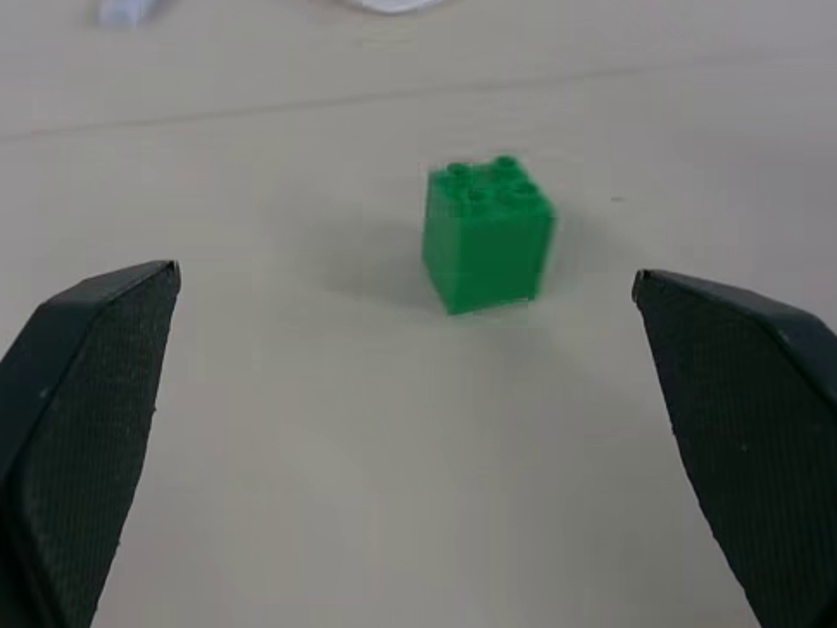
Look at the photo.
* **the green cube real width:** 4.3cm
